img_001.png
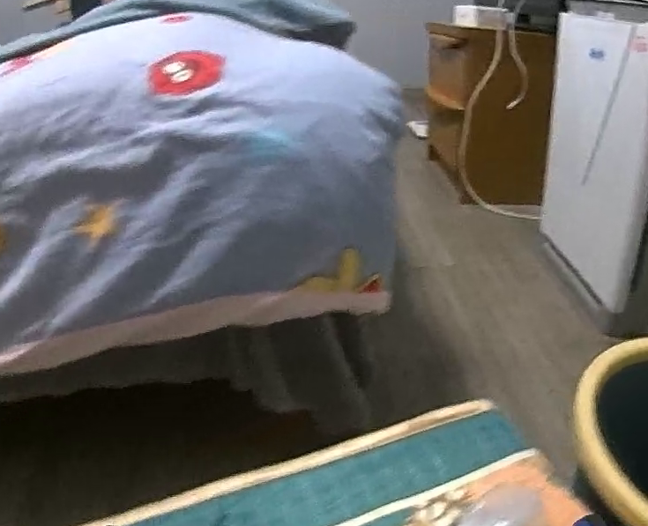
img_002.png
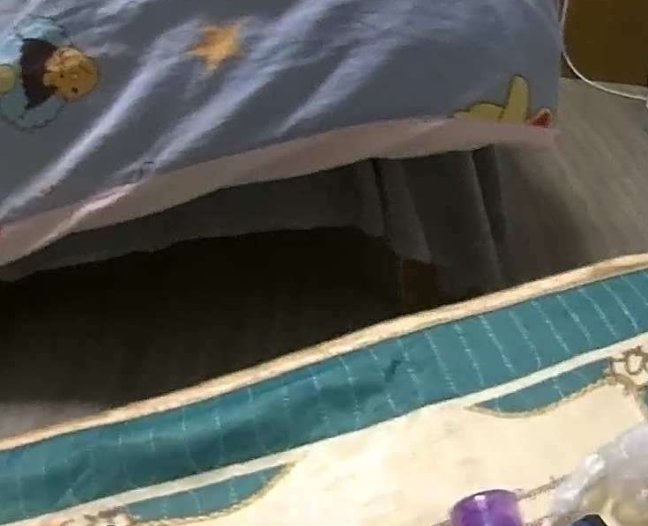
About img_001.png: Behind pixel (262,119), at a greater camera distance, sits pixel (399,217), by 934 mm.
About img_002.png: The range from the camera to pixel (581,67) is 1263 mm.
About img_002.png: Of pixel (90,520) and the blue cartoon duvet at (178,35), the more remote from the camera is the blue cartoon duvet at (178,35).
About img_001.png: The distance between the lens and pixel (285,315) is 481 mm.
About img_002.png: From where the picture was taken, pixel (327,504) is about 249 mm away.
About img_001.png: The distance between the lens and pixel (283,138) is 456 mm.
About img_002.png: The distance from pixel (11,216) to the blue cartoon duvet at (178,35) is 263 mm.
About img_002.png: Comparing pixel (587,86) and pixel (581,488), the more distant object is pixel (587,86).
